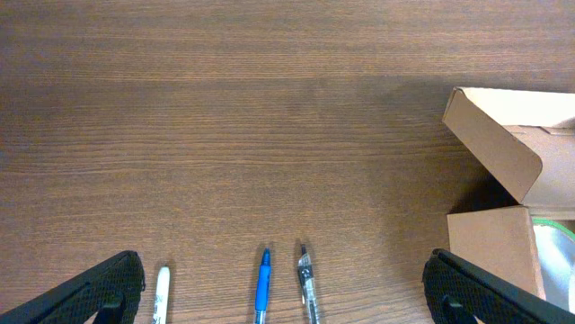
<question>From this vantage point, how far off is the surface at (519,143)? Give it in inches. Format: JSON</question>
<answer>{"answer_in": 9.0}</answer>
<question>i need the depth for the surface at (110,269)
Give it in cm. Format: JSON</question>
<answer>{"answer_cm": 7.9}</answer>
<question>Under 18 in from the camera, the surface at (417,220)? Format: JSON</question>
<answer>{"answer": true}</answer>
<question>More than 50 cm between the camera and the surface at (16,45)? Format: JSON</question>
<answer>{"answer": false}</answer>
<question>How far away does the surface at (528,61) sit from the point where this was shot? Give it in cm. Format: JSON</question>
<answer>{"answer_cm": 37.1}</answer>
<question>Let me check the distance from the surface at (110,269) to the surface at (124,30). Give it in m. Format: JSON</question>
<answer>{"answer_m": 0.368}</answer>
